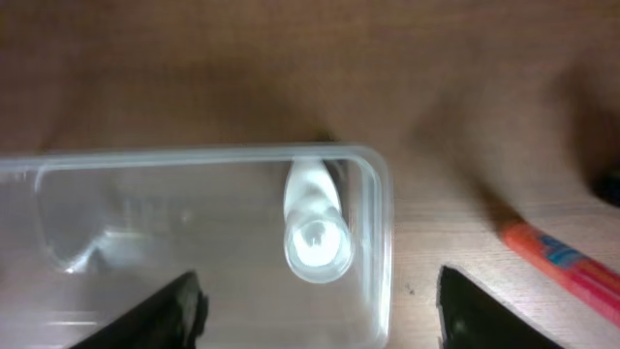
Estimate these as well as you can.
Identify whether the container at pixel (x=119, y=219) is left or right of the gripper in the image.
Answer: Pretty sure it's left.
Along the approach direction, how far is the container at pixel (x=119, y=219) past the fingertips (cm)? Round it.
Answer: Around 17 cm forward.
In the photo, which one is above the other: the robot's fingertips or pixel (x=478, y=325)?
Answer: The robot's fingertips appear above pixel (x=478, y=325) in the photo.
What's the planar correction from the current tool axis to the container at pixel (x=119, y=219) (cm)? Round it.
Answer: Go 18 cm left and 9 cm down.
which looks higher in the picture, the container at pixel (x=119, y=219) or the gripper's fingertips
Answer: The container at pixel (x=119, y=219) is higher in the picture.
